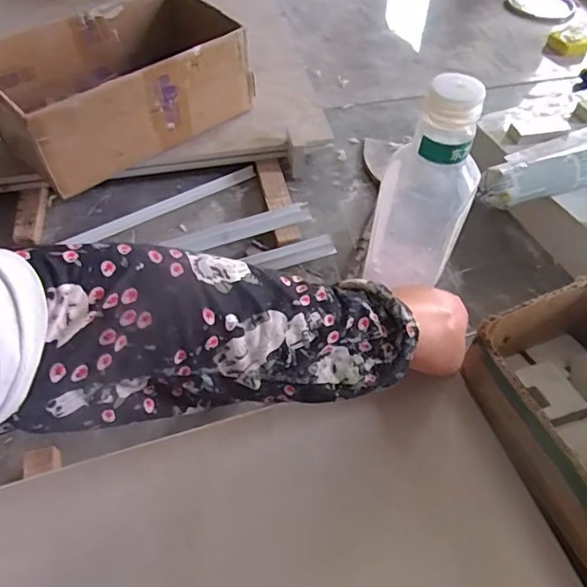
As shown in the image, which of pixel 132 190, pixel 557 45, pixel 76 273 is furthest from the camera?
pixel 557 45

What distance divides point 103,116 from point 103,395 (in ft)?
1.25

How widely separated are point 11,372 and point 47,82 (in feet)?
1.75

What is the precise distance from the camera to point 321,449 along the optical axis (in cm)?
40.5

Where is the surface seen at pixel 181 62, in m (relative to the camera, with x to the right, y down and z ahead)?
(-0.126, -0.260, 0.562)

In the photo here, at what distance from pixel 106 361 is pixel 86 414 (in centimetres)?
3.5

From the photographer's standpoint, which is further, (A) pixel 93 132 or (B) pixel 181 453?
(A) pixel 93 132

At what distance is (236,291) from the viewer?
295 mm

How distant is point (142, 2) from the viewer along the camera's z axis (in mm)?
651

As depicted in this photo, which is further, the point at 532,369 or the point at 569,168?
the point at 569,168

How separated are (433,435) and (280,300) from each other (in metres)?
0.20

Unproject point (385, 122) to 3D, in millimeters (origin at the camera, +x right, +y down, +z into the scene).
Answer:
(141, -262, 760)

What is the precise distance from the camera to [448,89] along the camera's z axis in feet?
1.15

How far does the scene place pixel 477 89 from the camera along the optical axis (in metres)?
0.35

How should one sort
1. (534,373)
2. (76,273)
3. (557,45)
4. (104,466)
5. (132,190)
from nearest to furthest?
(76,273)
(104,466)
(534,373)
(132,190)
(557,45)

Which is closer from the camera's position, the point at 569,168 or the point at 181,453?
the point at 181,453

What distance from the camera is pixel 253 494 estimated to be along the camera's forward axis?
0.39 metres

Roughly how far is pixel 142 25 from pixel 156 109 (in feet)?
0.50

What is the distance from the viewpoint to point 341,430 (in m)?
0.41

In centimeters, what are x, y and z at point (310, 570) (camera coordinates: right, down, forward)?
(1.3, 19.9, 36.0)

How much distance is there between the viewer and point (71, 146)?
537mm

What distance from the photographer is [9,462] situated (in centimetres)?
43.4

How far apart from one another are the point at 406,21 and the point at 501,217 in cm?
68.9
